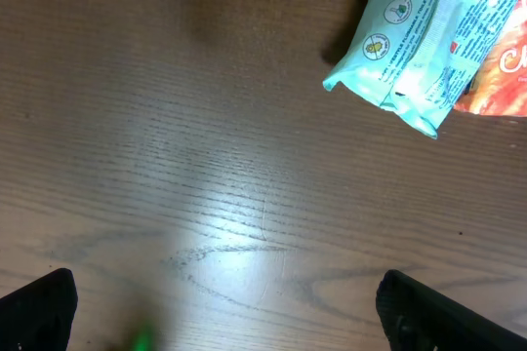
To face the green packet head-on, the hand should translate 4.1 inches right and 2.5 inches up.
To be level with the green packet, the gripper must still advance 4.2 inches.
